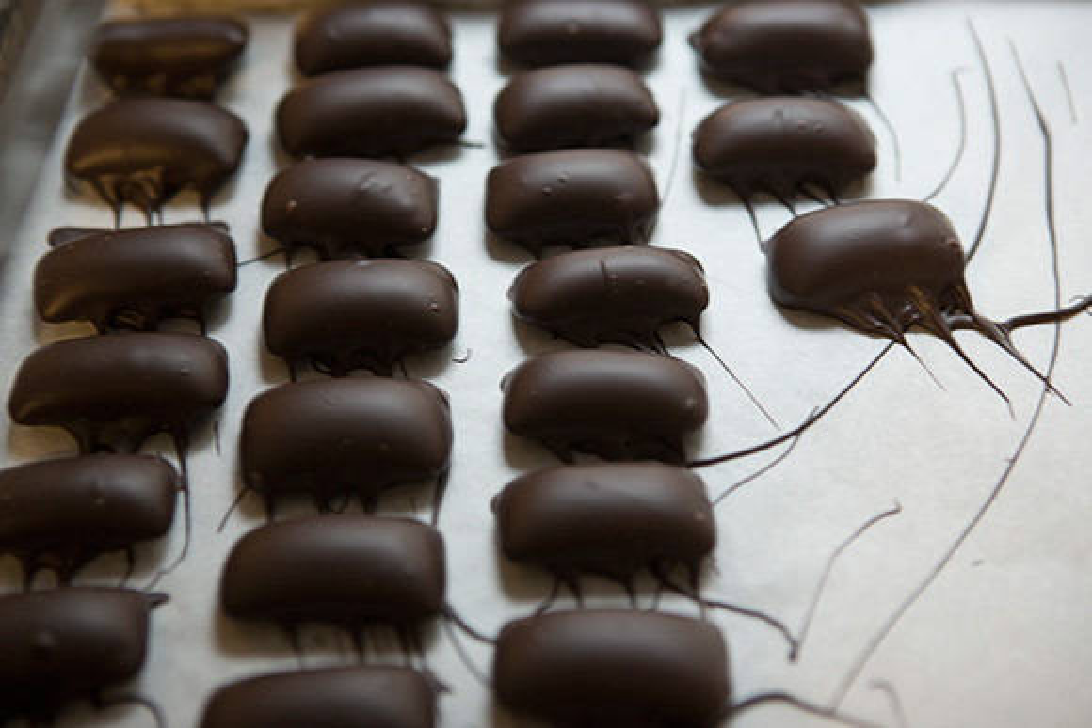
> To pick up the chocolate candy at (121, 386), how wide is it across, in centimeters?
2.1 cm
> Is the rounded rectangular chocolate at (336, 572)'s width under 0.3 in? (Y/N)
N
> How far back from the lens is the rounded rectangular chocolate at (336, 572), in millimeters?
283 mm
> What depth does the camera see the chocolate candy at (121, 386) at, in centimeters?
30.5 cm
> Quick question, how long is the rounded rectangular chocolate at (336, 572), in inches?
1.4 in
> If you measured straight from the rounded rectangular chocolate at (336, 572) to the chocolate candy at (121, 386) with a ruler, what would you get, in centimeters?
5.5 cm
